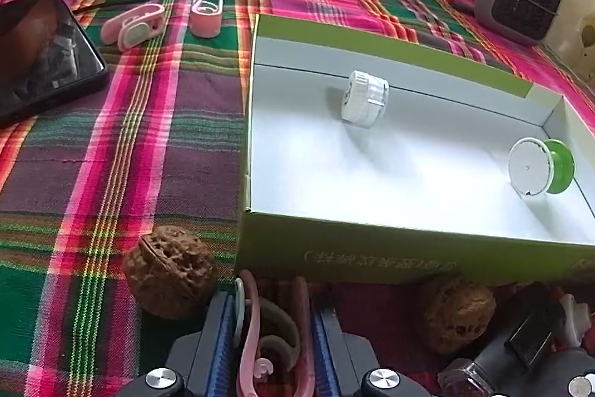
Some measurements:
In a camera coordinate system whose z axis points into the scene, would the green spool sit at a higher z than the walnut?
yes
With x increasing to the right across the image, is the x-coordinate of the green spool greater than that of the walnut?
yes
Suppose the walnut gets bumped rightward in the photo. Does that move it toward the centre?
yes
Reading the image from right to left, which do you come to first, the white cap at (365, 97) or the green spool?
the green spool
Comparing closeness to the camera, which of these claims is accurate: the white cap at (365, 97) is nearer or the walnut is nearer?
the walnut is nearer
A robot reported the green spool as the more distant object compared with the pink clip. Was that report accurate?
yes
